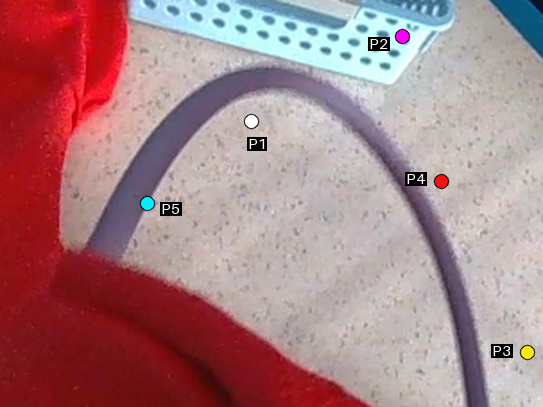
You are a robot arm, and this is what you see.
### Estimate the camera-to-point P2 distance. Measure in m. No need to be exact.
Maybe 0.46 m.

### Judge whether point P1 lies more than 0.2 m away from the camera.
Yes.

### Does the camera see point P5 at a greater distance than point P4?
No.

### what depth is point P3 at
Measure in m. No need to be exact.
I'd estimate 0.44 m.

